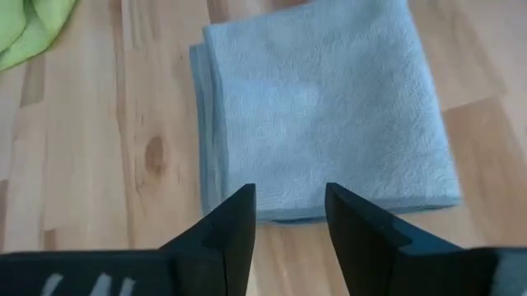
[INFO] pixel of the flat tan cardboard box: No flat tan cardboard box in this image
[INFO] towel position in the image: (322,111)
